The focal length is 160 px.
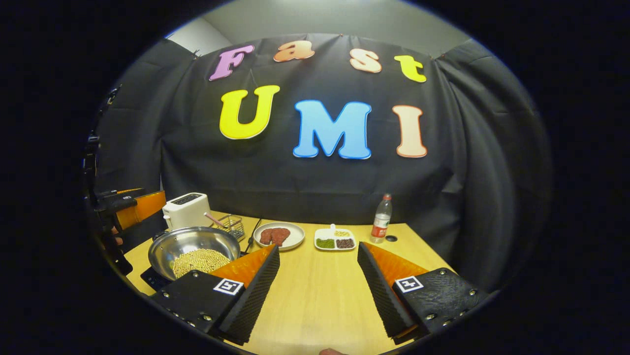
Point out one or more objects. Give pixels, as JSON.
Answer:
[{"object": "black induction cooktop", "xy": [153, 278]}]

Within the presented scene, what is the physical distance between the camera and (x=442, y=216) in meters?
0.641

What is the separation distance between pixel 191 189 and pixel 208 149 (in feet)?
1.066

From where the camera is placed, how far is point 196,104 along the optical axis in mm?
644

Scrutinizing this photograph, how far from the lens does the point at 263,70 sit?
0.637m

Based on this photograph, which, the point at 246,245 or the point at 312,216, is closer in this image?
the point at 246,245

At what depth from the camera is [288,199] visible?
29.27 inches

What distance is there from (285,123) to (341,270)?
0.709m

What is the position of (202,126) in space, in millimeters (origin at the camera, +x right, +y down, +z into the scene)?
(-648, -349, 678)

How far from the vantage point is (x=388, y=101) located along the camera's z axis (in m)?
0.629

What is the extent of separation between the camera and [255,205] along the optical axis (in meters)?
0.759

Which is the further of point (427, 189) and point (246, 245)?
point (427, 189)

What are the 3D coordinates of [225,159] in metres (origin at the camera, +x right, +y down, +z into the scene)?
(-0.465, -0.123, 0.714)

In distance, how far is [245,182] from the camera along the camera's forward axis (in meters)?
0.735

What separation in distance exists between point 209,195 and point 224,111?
21.06 inches

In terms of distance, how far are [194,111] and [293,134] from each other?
675 millimetres

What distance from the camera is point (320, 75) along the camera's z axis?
0.635 metres

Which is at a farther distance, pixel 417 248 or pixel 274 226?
pixel 274 226
